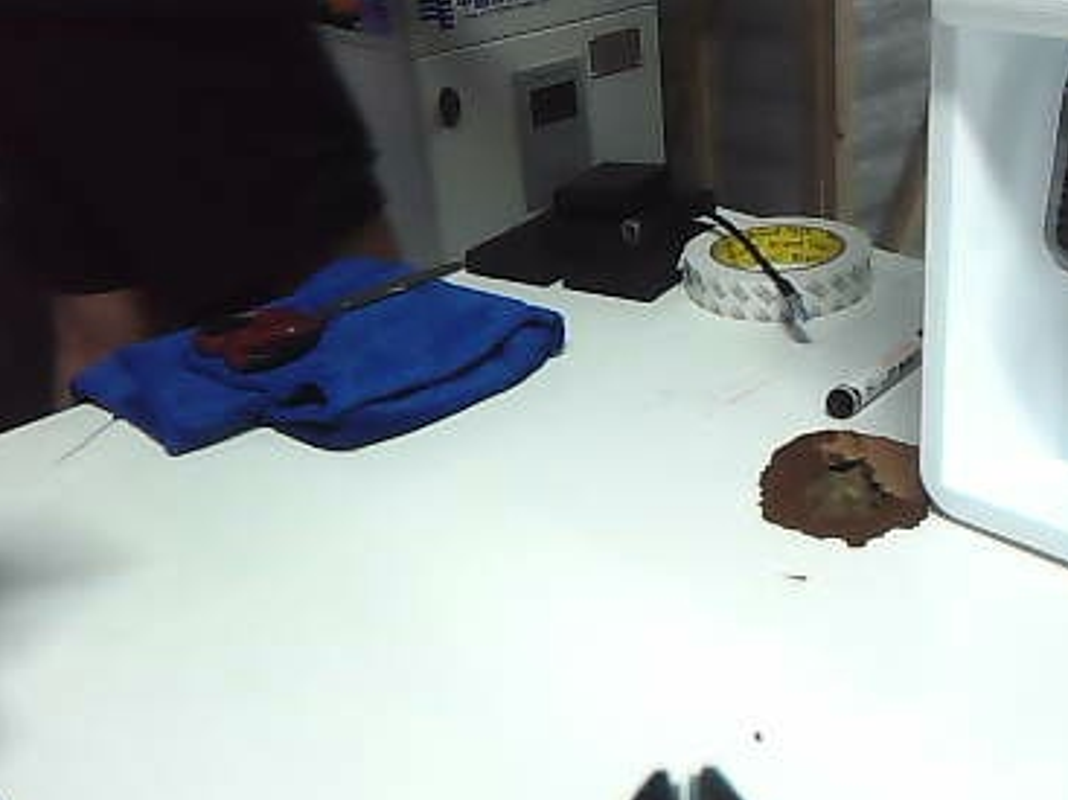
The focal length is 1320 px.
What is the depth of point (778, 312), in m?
0.788
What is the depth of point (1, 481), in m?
0.687
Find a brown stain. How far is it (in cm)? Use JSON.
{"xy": [848, 487], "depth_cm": 60.9}
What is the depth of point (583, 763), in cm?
45.8
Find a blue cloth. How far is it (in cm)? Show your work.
Position in the image: (420, 356)
Edges: (123, 417), (563, 331)
Apparent size = sqrt((563 - 123)^2 + (417 - 331)^2) = 448 px
Physical size: about 24.5 cm
Distance from the camera = focal length * physical size / apparent size = 1320 * 24.5 / 448 = 72.2 cm
